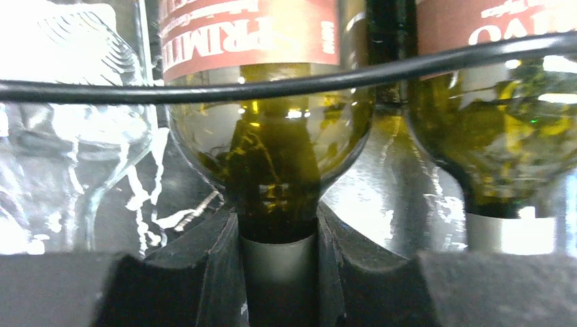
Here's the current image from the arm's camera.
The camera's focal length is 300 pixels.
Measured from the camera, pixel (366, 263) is 64 mm away.
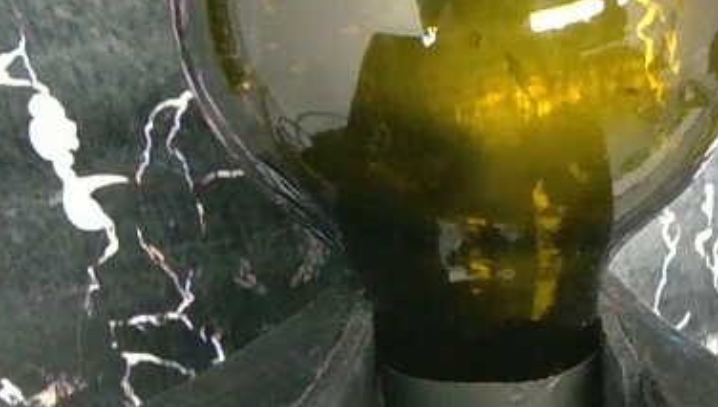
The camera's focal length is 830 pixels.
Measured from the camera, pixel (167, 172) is 181 mm away.
